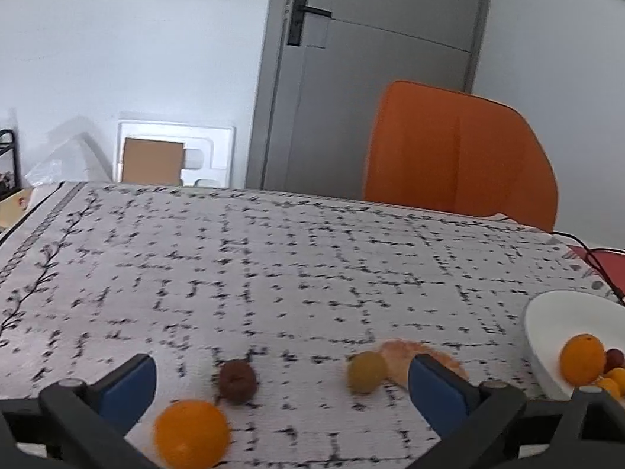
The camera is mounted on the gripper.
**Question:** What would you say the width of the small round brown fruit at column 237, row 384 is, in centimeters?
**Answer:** 2.3 cm

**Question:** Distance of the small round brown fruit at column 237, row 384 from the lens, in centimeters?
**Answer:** 24.3 cm

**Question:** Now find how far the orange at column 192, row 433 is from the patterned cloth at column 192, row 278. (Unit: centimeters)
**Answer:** 17.4 cm

